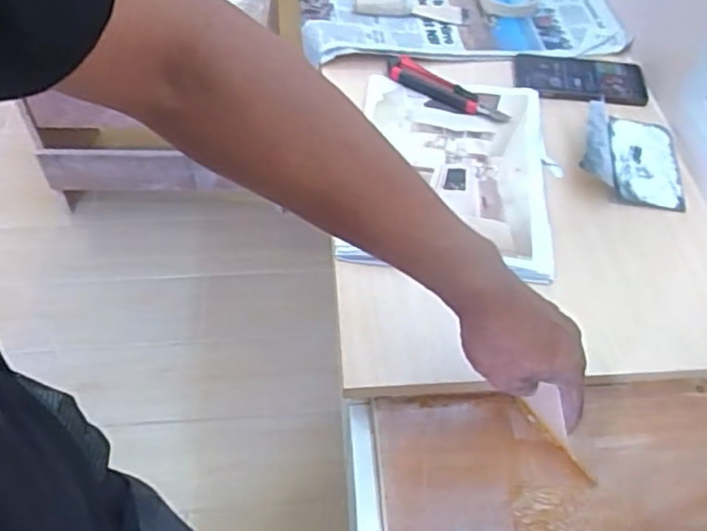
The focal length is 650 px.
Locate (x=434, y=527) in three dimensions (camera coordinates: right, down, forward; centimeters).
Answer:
(6.5, 20.8, 51.4)

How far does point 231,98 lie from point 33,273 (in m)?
1.518

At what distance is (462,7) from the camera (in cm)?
93.0

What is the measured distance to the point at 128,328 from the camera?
1.558 m

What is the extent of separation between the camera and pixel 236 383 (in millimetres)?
1479

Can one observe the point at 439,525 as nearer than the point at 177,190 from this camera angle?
Yes

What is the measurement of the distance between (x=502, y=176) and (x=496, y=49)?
257 millimetres

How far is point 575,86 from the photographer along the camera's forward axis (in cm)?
80.3

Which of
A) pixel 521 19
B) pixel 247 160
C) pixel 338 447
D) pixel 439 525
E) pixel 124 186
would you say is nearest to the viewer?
pixel 247 160

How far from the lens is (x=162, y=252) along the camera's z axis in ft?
5.608

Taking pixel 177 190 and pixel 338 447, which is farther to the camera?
pixel 177 190

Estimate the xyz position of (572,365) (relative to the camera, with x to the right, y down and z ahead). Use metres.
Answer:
(0.152, 0.069, 0.450)

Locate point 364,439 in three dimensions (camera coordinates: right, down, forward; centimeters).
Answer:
(0.9, 15.6, 58.1)

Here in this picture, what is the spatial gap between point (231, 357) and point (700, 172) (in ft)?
3.607

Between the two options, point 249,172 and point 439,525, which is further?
point 439,525

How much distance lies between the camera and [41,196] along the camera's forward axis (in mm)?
1795

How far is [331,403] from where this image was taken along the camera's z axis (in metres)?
1.444

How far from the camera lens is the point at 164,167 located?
1623mm

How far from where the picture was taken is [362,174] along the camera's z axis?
367 millimetres

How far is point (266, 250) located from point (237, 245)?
0.077m

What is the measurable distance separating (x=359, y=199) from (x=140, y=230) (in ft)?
4.906

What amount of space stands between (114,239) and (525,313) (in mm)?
1507

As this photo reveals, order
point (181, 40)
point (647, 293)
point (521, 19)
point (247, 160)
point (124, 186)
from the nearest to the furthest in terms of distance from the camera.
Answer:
1. point (181, 40)
2. point (247, 160)
3. point (647, 293)
4. point (521, 19)
5. point (124, 186)
